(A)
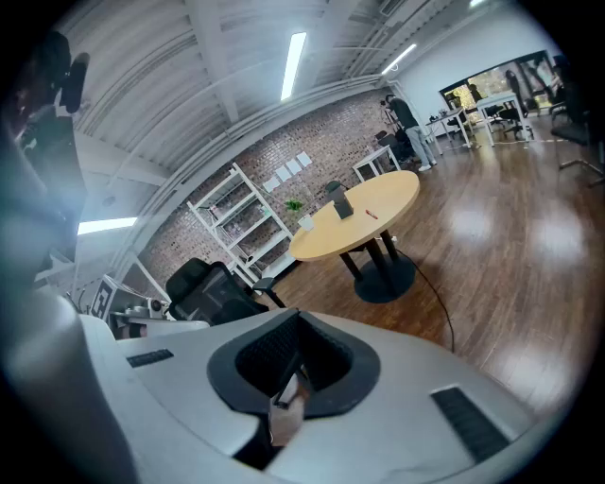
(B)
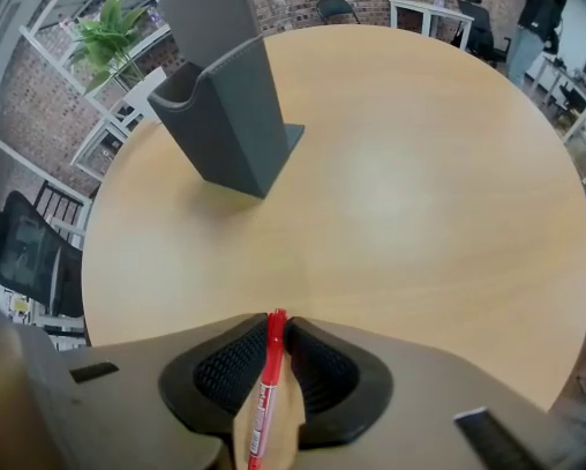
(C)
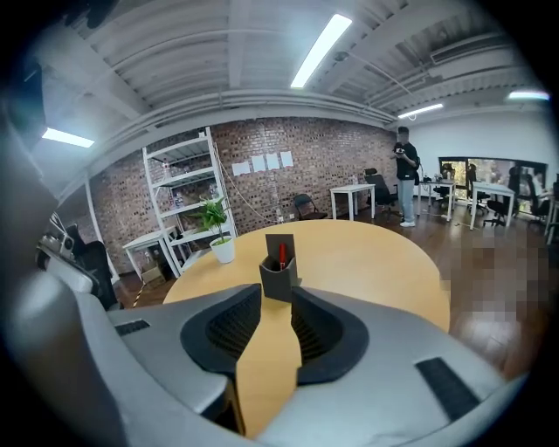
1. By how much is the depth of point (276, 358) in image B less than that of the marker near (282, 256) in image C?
0.23 m
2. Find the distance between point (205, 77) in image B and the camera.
0.07 m
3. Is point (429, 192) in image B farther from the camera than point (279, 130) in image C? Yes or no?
no
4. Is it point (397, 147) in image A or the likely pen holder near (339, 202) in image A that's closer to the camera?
the likely pen holder near (339, 202) in image A
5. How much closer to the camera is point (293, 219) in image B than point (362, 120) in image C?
2.44 m
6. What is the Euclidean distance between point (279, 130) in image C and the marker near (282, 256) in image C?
2.56 m
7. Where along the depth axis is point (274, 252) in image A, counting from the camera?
2.88 m
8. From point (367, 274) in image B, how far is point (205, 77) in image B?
0.14 m
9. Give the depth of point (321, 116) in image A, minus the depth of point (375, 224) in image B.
2.48 m
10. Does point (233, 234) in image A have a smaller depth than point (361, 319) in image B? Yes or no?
no
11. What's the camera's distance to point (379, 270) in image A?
0.85 m
